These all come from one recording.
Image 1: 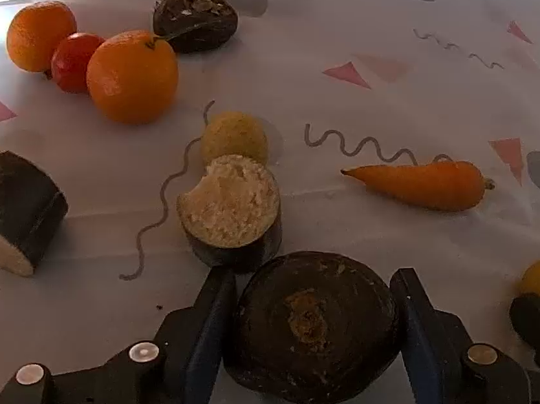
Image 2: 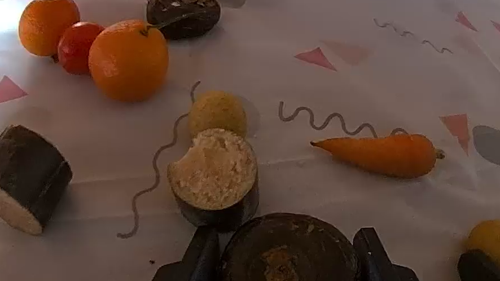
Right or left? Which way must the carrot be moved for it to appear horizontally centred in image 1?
left
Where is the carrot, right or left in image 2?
right
